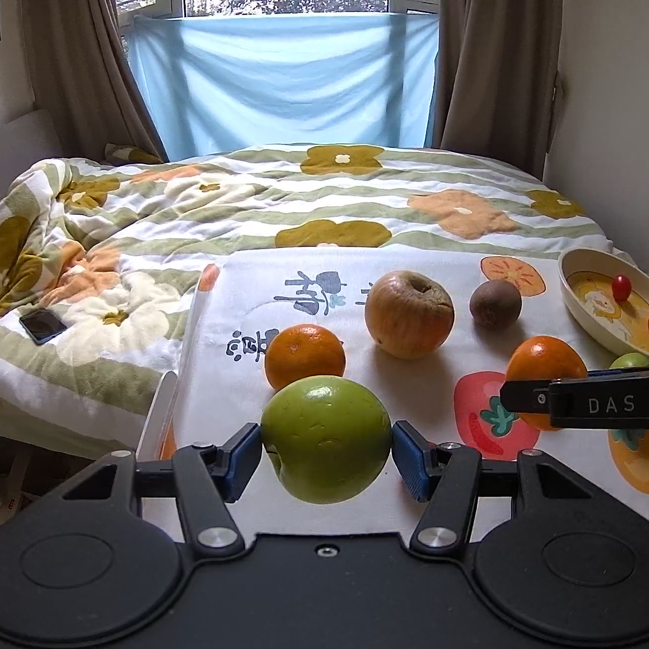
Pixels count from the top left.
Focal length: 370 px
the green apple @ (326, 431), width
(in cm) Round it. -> Roughly 5 centimetres.
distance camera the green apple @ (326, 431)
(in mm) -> The green apple @ (326, 431) sits about 129 millimetres away.
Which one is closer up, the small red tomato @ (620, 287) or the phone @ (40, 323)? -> the small red tomato
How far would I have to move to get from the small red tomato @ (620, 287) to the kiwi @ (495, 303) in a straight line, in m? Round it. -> Roughly 0.22 metres.
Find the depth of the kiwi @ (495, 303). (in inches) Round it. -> That's 13 inches.
